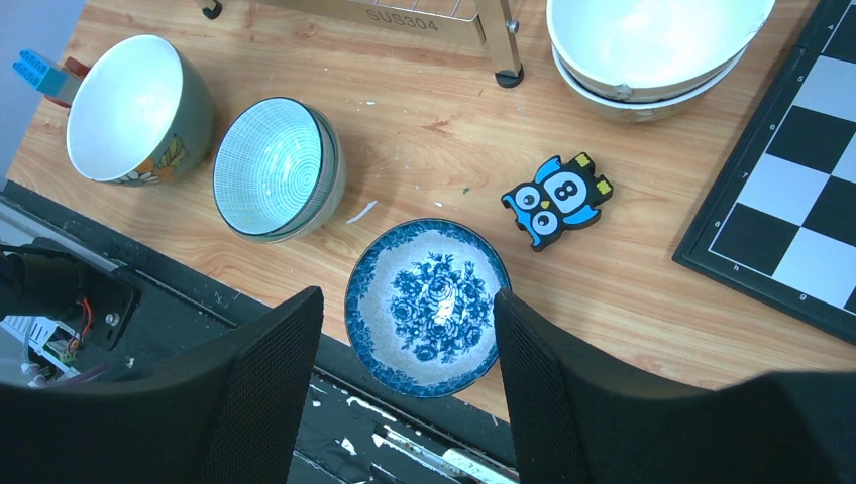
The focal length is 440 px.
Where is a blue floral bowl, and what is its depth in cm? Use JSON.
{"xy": [429, 276], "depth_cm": 33.8}
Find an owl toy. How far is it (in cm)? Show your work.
Pixel: (554, 202)
Opposite edges: (518, 227), (594, 175)
Span in the image = sqrt((594 - 518)**2 + (227 - 175)**2) = 92 px
True span ~ 6.4 cm
Distance from the camera = focal length * true span / span in the image = 440 * 6.4 / 92 = 30.6 cm
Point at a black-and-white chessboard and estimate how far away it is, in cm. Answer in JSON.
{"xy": [771, 234], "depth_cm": 26.1}
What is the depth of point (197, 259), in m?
0.443
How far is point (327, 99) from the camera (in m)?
0.427
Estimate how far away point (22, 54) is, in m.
0.510
